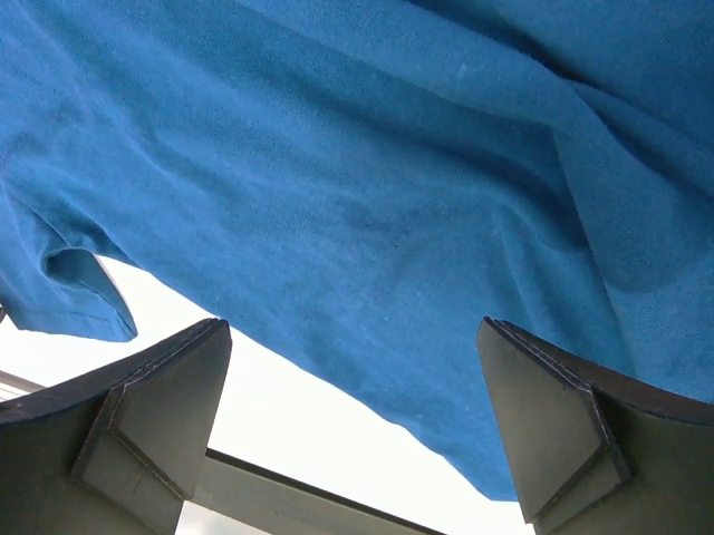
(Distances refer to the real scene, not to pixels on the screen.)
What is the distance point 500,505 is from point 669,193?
24.5 cm

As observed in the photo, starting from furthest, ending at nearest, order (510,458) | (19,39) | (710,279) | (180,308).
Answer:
(180,308) → (19,39) → (710,279) → (510,458)

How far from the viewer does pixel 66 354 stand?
0.42m

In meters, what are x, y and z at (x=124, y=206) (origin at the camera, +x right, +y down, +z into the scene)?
(-0.137, -0.035, 0.259)

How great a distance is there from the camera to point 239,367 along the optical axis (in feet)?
1.05

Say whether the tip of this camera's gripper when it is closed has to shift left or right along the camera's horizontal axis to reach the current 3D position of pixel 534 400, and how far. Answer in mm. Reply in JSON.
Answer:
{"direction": "right", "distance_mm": 45}

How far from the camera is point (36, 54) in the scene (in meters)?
0.22

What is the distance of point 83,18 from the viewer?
194 mm

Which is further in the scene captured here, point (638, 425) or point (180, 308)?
point (180, 308)

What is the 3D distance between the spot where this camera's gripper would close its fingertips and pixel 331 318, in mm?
101

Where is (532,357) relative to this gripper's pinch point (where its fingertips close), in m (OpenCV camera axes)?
(0.045, 0.003, -0.046)

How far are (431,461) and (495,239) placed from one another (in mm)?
188

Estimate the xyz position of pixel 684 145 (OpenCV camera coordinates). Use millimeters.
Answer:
(103, -38, 135)

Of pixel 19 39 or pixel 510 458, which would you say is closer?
pixel 510 458

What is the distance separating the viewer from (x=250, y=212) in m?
0.23

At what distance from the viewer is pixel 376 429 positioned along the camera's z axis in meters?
0.30

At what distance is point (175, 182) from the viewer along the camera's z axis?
23.2 centimetres

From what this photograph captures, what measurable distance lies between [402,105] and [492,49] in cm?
4.5

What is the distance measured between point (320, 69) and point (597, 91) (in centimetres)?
9.7

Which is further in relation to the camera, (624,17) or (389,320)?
(389,320)

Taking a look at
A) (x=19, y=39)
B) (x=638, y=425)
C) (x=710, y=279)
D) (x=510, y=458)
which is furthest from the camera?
(x=19, y=39)

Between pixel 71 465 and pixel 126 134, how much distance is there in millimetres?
201

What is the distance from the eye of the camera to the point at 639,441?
0.06 meters

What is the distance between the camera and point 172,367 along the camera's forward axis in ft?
0.33

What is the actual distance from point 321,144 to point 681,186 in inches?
5.24

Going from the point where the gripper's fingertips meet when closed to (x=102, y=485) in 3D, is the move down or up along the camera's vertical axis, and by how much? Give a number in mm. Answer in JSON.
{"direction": "down", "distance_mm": 19}

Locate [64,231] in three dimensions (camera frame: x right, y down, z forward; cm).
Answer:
(-18.7, -2.2, 28.0)
